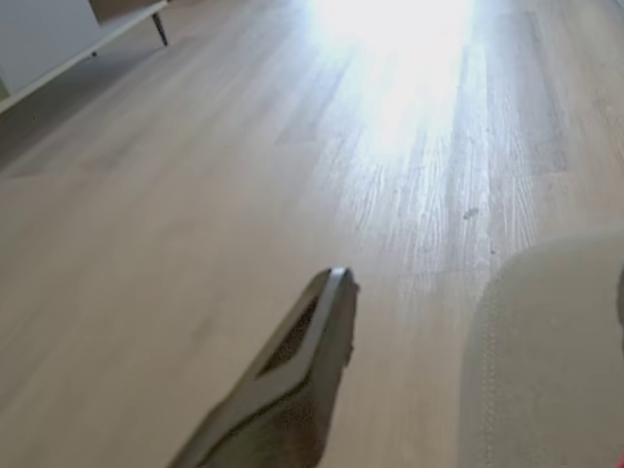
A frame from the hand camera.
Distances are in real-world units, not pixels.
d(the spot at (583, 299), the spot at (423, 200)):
0.85 metres.
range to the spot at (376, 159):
1.46 metres.
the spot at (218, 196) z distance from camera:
1.51 metres.
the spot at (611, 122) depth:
1.31 metres.
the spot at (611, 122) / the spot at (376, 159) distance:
0.52 metres.
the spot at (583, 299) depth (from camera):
0.42 metres.
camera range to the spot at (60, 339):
1.22 metres.
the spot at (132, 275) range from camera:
1.33 metres.
